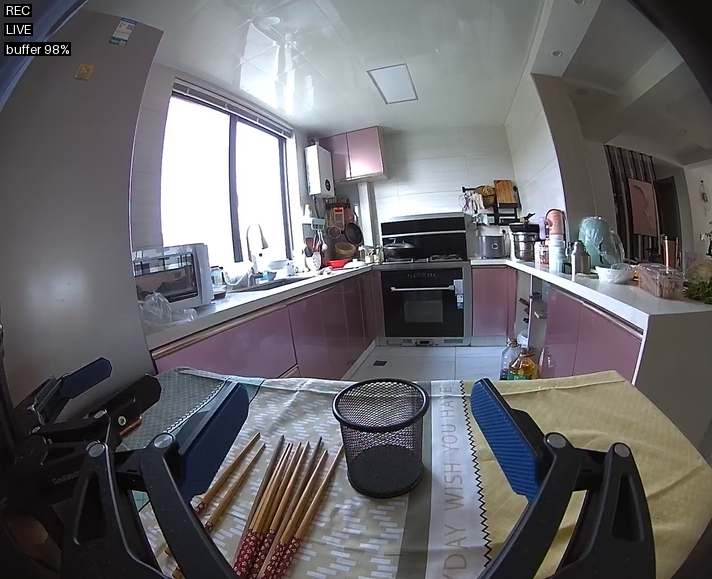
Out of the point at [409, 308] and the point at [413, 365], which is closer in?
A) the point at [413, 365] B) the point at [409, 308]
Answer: A) the point at [413, 365]
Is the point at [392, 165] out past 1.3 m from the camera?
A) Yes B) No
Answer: A) Yes
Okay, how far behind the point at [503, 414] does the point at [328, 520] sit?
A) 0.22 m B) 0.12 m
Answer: B) 0.12 m
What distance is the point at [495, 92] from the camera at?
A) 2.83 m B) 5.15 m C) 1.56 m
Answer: C) 1.56 m
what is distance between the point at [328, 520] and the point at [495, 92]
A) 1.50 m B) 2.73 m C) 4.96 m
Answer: B) 2.73 m
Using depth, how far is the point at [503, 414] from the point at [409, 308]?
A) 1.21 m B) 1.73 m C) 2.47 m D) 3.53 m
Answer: C) 2.47 m
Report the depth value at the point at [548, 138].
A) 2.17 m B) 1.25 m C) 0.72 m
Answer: B) 1.25 m
